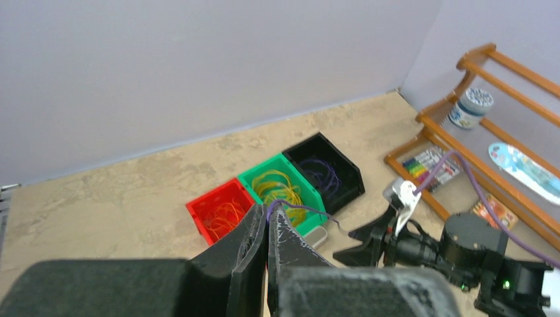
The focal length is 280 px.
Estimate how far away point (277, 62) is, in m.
0.697
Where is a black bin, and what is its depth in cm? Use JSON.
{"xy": [331, 173], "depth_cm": 71.1}
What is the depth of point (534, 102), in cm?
49.9
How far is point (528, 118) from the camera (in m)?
0.610
